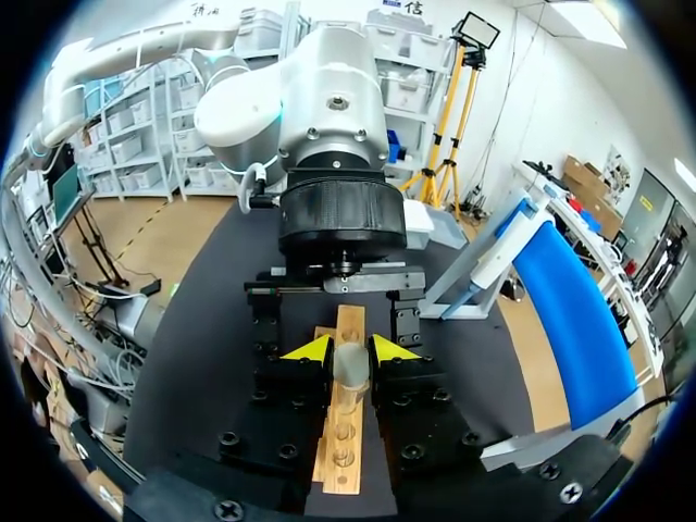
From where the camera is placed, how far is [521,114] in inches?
64.79

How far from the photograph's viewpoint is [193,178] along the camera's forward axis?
72.83 inches

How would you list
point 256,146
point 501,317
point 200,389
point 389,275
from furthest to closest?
point 501,317, point 200,389, point 256,146, point 389,275

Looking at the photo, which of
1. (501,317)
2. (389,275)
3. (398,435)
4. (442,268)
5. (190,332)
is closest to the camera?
(398,435)

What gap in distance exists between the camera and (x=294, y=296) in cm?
40.6

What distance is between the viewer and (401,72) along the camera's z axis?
1.42 metres

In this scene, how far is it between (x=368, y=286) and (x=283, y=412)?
0.10 meters

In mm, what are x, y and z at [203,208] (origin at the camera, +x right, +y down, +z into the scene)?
(-1442, -441, 1858)

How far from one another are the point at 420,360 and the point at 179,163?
2660 millimetres

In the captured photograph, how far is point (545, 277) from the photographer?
173 millimetres

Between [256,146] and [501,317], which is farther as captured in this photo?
[501,317]

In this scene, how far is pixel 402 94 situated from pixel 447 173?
31.94 inches

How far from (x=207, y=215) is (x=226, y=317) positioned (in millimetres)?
1864

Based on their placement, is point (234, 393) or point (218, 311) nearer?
point (234, 393)

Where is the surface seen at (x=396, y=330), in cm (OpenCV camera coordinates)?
(3.3, 5.8, 16.6)

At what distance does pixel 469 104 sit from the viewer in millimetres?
1382

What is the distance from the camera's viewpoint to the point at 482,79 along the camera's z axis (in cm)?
148.9

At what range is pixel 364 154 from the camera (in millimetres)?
163

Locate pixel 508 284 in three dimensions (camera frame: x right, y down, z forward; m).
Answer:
(1.269, 0.250, 1.551)

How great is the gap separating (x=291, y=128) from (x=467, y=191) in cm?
267.8

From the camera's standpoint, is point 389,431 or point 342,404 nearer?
point 389,431

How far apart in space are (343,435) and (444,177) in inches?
79.65

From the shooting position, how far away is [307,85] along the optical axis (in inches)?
5.68
